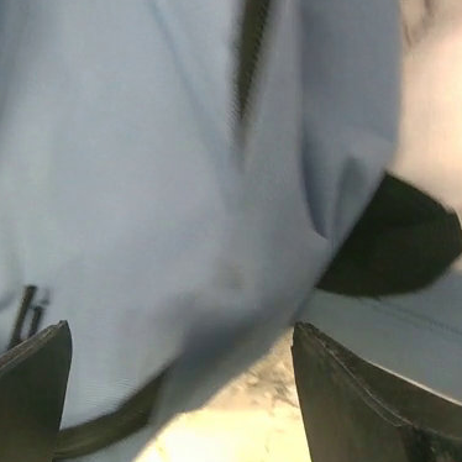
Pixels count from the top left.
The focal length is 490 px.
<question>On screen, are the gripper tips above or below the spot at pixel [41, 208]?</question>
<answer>below</answer>
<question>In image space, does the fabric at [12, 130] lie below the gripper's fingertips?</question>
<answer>no</answer>
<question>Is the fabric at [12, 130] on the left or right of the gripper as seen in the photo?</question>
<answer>left</answer>
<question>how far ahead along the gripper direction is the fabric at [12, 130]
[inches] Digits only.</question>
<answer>5.2</answer>
